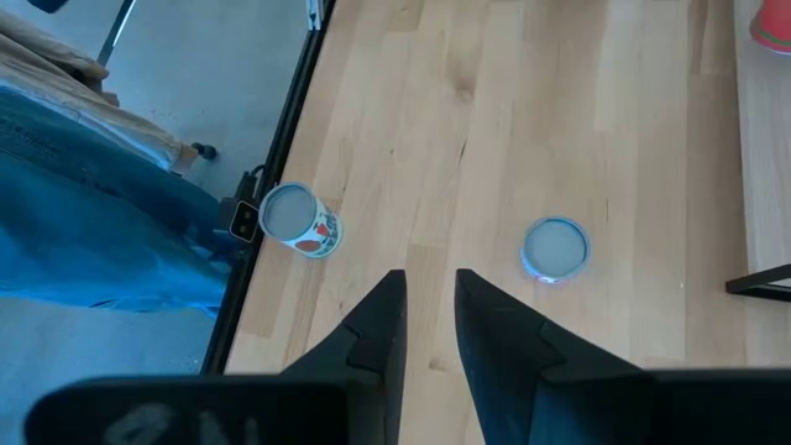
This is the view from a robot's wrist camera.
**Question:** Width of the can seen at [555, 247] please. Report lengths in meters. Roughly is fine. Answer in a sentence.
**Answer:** To fit around the can seen at [555, 247], the fingers should spread 0.07 meters.

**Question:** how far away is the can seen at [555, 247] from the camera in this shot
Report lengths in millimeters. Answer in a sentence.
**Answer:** Measured from the camera, the can seen at [555, 247] is 405 millimeters away.

